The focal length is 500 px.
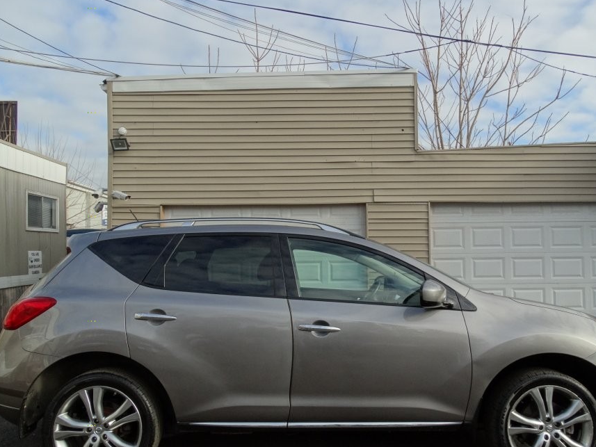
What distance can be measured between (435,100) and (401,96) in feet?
22.3

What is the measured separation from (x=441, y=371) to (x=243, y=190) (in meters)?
4.68

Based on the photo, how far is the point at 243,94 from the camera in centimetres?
741

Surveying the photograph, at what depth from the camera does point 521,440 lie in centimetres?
328

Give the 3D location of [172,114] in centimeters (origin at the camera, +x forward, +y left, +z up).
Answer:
(742, 185, 161)

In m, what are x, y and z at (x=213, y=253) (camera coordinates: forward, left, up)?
(3.51, 0.59, -0.21)

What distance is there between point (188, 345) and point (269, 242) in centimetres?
89

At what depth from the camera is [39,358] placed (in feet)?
10.4

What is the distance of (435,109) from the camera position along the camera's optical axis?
13530 millimetres

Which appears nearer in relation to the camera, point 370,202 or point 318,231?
point 318,231

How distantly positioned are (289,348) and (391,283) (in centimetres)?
83

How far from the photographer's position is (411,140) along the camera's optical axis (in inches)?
284

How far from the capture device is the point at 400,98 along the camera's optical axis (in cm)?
729

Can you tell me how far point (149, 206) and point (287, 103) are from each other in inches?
99.2

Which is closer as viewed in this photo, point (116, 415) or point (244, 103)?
point (116, 415)

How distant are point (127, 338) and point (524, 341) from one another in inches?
101

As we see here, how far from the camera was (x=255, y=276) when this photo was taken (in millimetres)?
3406

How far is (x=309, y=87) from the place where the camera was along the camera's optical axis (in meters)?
7.37

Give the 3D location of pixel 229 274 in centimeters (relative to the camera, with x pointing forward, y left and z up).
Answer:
(343, 47, -35)

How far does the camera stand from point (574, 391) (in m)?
3.17

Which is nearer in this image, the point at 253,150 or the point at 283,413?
the point at 283,413
